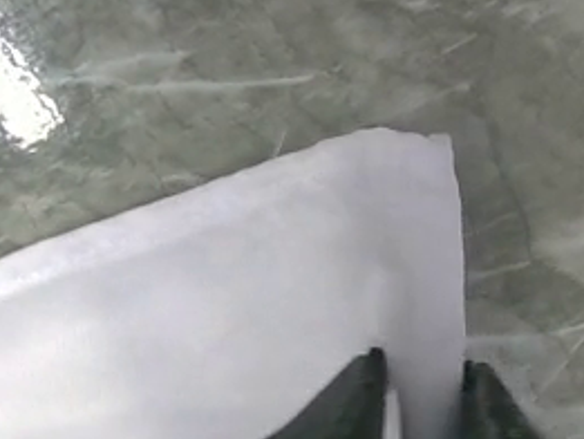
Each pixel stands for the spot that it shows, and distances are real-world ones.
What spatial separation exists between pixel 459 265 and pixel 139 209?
0.06 m

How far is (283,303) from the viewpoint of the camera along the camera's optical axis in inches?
6.73

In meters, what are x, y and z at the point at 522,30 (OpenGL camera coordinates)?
(0.042, 0.035, -0.157)

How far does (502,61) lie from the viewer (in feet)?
0.52

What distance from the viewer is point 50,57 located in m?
0.16

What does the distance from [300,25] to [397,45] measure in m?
0.02

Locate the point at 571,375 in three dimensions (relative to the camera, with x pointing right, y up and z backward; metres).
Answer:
(0.059, -0.033, -0.178)

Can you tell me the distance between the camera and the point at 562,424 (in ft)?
0.59

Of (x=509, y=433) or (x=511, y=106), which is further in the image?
(x=511, y=106)

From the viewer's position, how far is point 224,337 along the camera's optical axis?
173mm

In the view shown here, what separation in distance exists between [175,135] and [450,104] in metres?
0.05

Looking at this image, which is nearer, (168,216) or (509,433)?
(509,433)

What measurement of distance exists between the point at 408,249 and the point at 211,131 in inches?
1.67

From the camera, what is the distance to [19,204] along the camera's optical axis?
6.70 inches

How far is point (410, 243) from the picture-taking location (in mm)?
168

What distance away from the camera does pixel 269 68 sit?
16.1 cm

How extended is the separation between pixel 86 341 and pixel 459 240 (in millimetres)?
74

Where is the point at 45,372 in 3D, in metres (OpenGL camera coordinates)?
(-0.046, -0.030, -0.177)

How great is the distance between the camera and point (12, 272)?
0.17 meters

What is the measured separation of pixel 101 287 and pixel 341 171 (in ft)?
0.16

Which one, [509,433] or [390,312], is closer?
[509,433]
